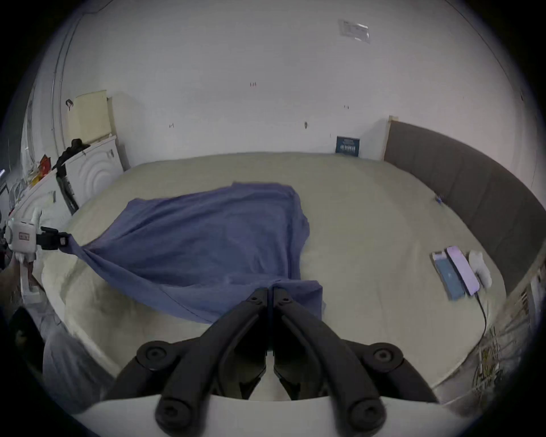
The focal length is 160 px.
Q1. Next: pixel column 376, row 209 or pixel column 390, row 111, which is closer to the camera?
A1. Going with pixel column 376, row 209.

Q2. Next: pixel column 335, row 83 or pixel column 174, row 158, which is closer to the camera?
A2. Going with pixel column 335, row 83.

Q3. Next: pixel column 303, row 186 or pixel column 290, row 133, which is closer to the camera?
A3. Going with pixel column 303, row 186.

Q4. More than 80 in between the camera and pixel column 378, row 150? Reply YES or NO.
A4. NO

Q5. Based on this photo, what's the distance between pixel column 335, row 83 and pixel column 303, row 186?
A5. It's about 32.7 in.

